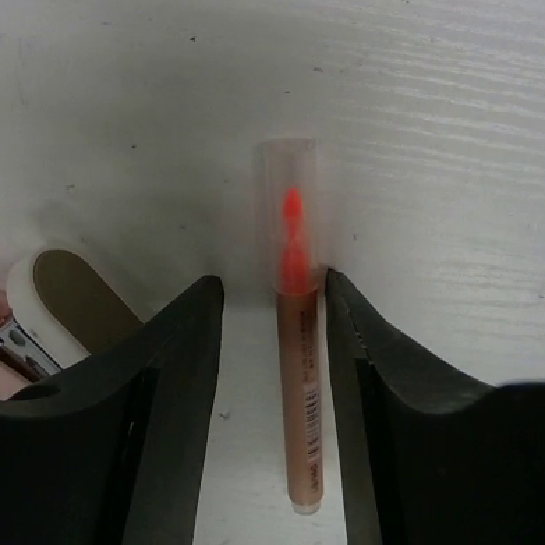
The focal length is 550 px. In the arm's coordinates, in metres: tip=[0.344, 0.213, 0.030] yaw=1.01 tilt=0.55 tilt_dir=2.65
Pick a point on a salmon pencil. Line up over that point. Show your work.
Salmon pencil: pixel (298, 406)
Spot straight below the gripper: (273, 285)
Offset right in the image ~ 0.007 m
Offset up in the image ~ -0.036 m
Image right, in the arm's axes = (cos(yaw), sin(yaw)) = (cos(1.01), sin(1.01)) = (0.532, 0.847)
Image up, in the arm's axes = (-sin(yaw), cos(yaw)) = (-0.847, 0.532)
Move = offset right * image right + offset up * image up = 0.007 * (0.532, 0.847) + (-0.036) * (-0.847, 0.532) = (0.034, -0.013) m
Target = tip + move = (0.344, 0.213) + (0.034, -0.013) = (0.378, 0.200) m
Distance to move = sqrt(0.034**2 + (-0.013)**2) = 0.036 m
Lined up before the move (within 0.02 m)? 0.036 >= 0.02, so no
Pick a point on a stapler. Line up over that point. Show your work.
Stapler: pixel (53, 308)
Spot straight below the gripper: (273, 285)
Offset right in the image ~ -0.051 m
Offset up in the image ~ 0.004 m
Image right, in the arm's axes = (cos(yaw), sin(yaw)) = (cos(1.01), sin(1.01)) = (0.532, 0.847)
Image up, in the arm's axes = (-sin(yaw), cos(yaw)) = (-0.847, 0.532)
Move = offset right * image right + offset up * image up = -0.051 * (0.532, 0.847) + 0.004 * (-0.847, 0.532) = (-0.031, -0.041) m
Target = tip + move = (0.344, 0.213) + (-0.031, -0.041) = (0.313, 0.172) m
Distance to move = sqrt((-0.031)**2 + (-0.041)**2) = 0.051 m
Lined up before the move (within 0.02 m)? 0.051 >= 0.02, so no
